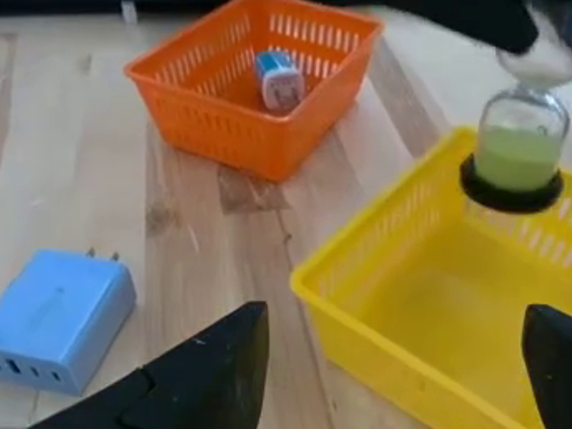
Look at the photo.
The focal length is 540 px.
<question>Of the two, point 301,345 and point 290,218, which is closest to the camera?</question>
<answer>Point 301,345 is closest.</answer>
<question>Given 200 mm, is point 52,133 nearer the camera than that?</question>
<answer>nope</answer>
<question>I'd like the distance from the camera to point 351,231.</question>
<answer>It's about 235 mm away.</answer>
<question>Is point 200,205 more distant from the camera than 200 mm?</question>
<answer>yep</answer>
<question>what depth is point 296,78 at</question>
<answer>I'd say 389 mm.</answer>
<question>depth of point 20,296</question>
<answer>It's roughly 247 mm from the lens.</answer>
